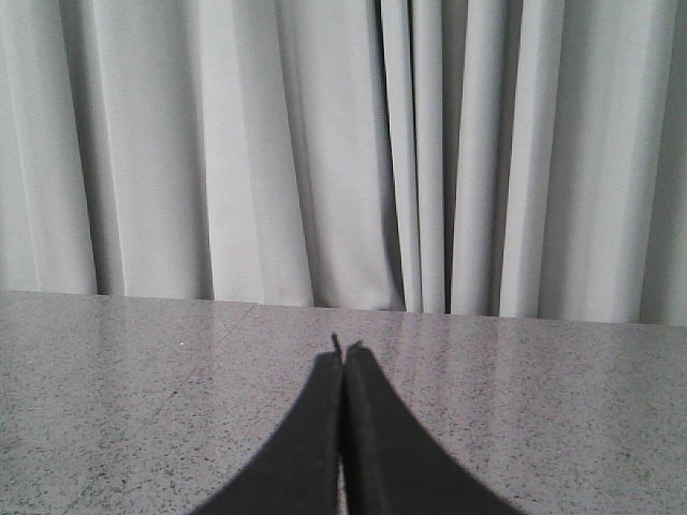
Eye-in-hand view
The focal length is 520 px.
Question: The surface at (163, 121) — depth?
(A) 20.6 cm
(B) 65.5 cm
(C) 36.8 cm
Answer: (B) 65.5 cm

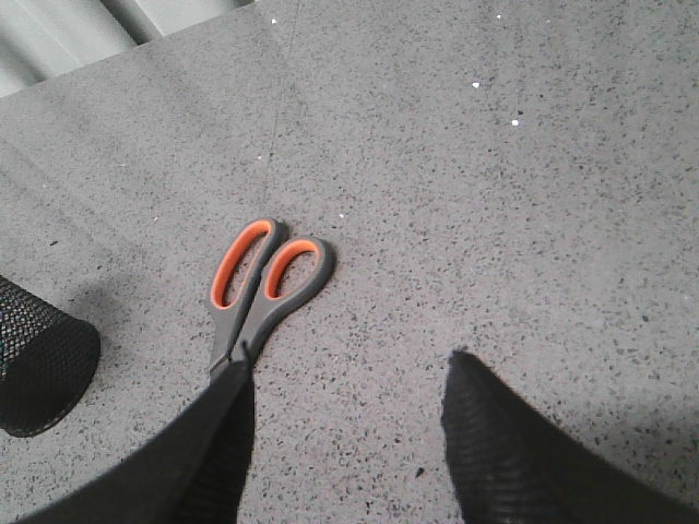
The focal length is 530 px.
Question: The surface at (460, 90) — depth?
(A) 36.2 cm
(B) 58.3 cm
Answer: (A) 36.2 cm

